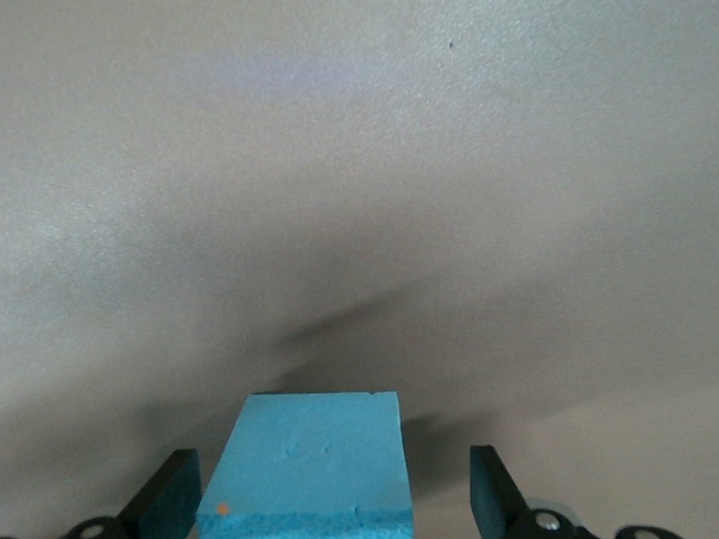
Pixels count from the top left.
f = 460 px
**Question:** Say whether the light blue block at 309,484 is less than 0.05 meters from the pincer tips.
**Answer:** Yes.

